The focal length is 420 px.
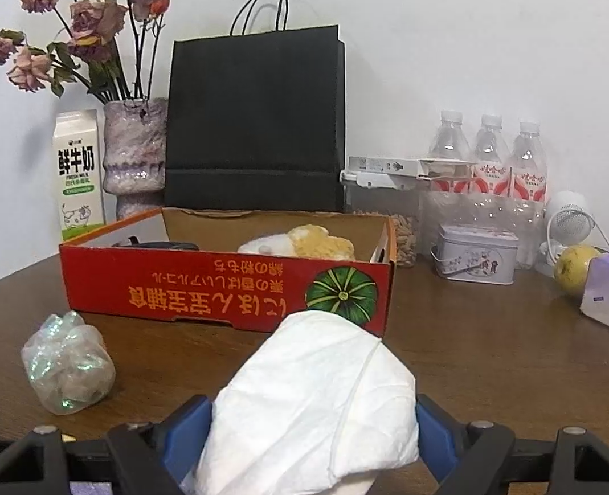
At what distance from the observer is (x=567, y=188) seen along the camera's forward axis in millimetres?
582

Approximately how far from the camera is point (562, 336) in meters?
0.355

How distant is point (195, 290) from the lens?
360 millimetres

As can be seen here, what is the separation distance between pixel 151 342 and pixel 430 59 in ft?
1.817

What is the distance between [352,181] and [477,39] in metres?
0.319

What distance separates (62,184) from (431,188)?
545 millimetres

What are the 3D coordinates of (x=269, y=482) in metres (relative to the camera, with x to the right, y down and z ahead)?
(-0.009, 0.061, 0.099)

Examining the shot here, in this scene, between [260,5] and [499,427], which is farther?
[260,5]

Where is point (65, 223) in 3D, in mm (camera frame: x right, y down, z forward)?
(-372, -48, 587)

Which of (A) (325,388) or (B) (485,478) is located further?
(A) (325,388)

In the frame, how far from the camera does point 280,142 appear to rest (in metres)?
0.554

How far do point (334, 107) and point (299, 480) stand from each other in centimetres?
48.7

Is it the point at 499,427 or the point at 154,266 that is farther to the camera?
the point at 154,266

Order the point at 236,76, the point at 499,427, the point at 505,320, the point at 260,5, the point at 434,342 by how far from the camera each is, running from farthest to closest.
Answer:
the point at 260,5 > the point at 236,76 > the point at 505,320 > the point at 434,342 > the point at 499,427

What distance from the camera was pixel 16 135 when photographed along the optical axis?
0.773m

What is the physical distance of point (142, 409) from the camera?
24.4 cm

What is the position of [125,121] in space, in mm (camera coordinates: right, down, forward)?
(-265, -196, 577)

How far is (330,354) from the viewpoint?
15.0 centimetres

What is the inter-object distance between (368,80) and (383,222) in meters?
0.243

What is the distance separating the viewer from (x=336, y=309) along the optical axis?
0.341m

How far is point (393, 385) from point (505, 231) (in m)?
0.484

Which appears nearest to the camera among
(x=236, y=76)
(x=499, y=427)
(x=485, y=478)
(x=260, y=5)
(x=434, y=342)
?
(x=485, y=478)

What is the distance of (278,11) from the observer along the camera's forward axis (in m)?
0.617
